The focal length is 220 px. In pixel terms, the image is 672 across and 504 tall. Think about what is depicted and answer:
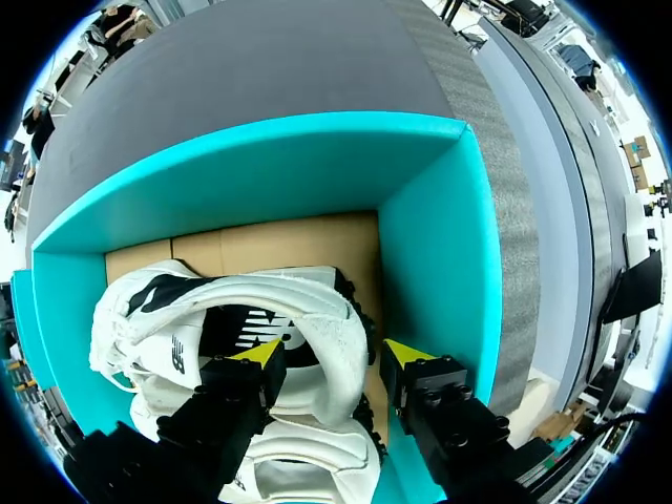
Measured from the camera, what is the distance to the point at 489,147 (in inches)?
8.38

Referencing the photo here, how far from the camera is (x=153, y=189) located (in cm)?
7.1

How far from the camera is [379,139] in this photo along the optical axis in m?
0.065

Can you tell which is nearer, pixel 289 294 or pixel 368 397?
pixel 289 294

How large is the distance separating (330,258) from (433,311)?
10.8 centimetres

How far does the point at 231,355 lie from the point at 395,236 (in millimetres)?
151

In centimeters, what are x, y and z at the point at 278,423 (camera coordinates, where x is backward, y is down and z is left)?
(-13.2, 12.8, 4.3)

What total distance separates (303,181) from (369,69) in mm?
236

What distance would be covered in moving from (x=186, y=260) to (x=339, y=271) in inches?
6.00

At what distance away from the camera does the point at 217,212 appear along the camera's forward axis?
13.3 cm

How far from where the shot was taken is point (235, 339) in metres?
0.145

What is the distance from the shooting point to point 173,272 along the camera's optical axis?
0.156 m

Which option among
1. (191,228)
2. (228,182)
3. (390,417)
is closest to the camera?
(228,182)

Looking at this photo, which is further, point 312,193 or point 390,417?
point 390,417

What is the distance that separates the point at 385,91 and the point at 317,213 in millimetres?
179

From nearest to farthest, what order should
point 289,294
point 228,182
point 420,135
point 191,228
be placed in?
point 420,135, point 228,182, point 289,294, point 191,228

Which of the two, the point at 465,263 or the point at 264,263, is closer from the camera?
the point at 465,263

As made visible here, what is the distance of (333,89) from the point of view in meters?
0.203

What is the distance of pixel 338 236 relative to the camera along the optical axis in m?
0.193

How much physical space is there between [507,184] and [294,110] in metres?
0.279

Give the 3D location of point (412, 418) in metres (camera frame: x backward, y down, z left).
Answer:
(-0.060, 0.057, -0.028)

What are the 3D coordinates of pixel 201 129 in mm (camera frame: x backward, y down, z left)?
(-195, -151, 157)

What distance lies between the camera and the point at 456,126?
0.201 feet
